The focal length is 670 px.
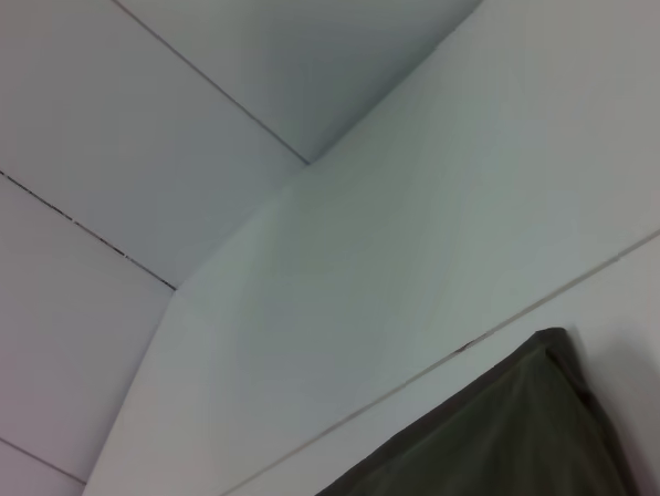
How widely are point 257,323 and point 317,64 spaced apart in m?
0.404

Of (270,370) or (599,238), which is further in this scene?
(270,370)

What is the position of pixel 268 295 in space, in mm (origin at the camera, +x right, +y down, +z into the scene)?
(-79, 60, 858)

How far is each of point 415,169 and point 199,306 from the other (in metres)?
0.505

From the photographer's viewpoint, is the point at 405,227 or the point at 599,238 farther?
the point at 405,227

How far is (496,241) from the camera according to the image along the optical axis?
0.509m

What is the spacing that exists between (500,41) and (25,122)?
28.98 inches

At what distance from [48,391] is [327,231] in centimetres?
53.0

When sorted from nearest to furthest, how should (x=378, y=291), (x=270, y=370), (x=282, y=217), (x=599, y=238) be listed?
(x=599, y=238) < (x=378, y=291) < (x=270, y=370) < (x=282, y=217)

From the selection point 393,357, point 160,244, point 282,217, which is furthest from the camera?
point 160,244

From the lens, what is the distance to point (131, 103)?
3.410ft

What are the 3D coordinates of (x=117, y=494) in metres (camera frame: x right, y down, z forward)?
(-0.263, 0.305, 0.843)

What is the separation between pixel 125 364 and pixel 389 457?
0.799m

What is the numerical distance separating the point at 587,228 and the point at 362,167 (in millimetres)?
471

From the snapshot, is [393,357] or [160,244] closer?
[393,357]

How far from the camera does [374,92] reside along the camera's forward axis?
1007 mm

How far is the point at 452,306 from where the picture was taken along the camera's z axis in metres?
0.503

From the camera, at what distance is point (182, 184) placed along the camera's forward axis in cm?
113.1

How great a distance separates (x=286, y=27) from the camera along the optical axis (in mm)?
954

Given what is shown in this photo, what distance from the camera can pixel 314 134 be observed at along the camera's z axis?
1.060 meters

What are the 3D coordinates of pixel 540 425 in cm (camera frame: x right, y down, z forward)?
(11.0, 9.3, 35.1)

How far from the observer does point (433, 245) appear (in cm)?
58.7

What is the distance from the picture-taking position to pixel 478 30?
2.802ft
